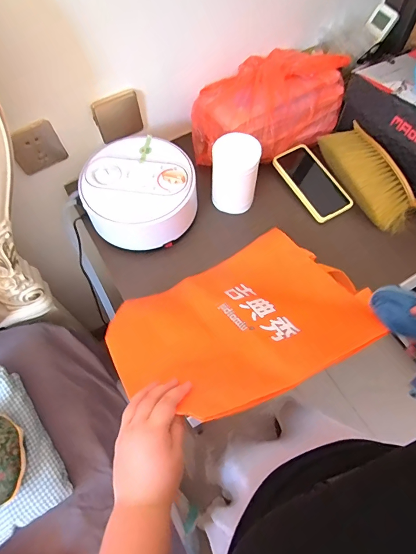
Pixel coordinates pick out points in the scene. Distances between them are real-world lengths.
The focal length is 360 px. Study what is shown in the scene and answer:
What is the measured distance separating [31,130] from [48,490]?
64.0 centimetres

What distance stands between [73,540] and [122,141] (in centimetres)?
74.9

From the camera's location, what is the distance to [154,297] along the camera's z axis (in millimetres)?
591

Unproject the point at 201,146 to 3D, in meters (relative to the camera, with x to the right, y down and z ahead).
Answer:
(-0.013, -0.262, 0.727)

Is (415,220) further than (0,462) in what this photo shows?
Yes

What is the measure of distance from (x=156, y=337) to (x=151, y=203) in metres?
0.23

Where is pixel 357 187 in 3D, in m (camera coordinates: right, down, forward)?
(0.279, -0.168, 0.677)

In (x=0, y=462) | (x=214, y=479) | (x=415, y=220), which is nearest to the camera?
(x=0, y=462)

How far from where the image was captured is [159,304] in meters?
0.57

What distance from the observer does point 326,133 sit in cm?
74.7

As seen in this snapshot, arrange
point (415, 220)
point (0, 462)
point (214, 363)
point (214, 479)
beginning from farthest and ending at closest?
point (214, 479) → point (415, 220) → point (0, 462) → point (214, 363)

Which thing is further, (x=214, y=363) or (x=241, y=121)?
(x=241, y=121)

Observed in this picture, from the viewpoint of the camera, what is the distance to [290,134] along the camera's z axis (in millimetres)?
689

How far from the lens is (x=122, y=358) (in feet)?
1.61

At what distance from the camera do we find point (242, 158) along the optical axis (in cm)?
62.8

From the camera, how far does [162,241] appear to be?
0.65m

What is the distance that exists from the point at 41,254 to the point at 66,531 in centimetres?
67.3

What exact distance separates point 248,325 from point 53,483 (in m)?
0.48

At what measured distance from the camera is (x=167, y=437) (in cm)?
37.6

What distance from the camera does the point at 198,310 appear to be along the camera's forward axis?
558 mm

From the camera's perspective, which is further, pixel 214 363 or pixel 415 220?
pixel 415 220

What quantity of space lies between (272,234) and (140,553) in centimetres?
48.7

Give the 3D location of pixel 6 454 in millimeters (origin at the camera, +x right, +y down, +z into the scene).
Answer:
(-338, 299, 607)
